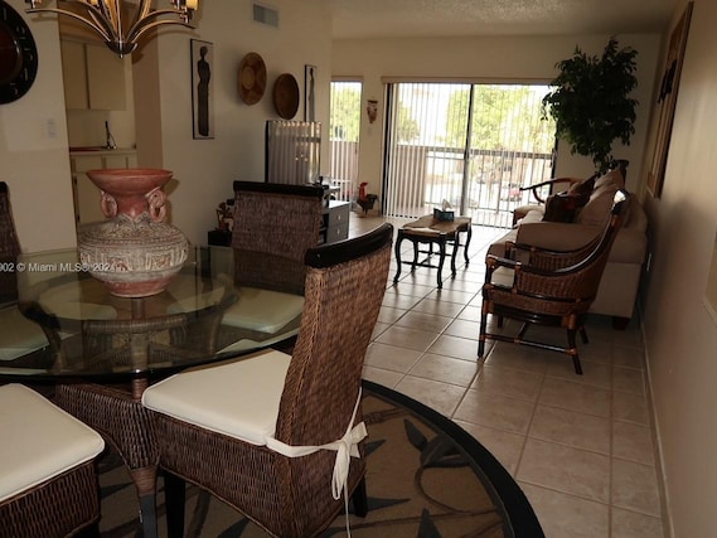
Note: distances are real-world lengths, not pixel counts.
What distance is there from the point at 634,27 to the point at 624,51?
10.8 inches

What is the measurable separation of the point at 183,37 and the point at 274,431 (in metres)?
3.58

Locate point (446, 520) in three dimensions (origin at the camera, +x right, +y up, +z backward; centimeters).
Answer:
(29, -84, -188)

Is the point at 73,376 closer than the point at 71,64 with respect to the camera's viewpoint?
Yes

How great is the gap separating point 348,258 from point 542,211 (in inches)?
168

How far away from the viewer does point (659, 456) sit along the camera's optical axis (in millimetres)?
2215

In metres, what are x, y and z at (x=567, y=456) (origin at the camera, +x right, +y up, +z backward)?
(0.85, -0.76, -2.29)

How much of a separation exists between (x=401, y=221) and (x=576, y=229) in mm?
4481

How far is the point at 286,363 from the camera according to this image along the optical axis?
6.01 feet

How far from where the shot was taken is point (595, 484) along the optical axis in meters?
2.11

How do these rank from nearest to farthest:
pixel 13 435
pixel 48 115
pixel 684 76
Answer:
pixel 13 435 → pixel 48 115 → pixel 684 76

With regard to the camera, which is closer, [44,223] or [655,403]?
[655,403]

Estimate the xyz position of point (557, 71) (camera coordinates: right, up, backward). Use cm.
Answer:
(243, 241, -689)

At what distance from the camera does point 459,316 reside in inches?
155

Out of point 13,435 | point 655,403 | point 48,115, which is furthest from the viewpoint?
point 48,115

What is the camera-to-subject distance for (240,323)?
1.76 metres

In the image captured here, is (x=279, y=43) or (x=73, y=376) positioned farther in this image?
(x=279, y=43)

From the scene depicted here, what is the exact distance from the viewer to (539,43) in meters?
6.89

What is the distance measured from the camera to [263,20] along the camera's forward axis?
16.1ft

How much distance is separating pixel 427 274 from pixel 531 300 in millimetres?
2028

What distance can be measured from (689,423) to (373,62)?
684 cm

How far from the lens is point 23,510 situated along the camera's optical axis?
4.26ft

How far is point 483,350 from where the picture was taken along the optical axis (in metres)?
3.30
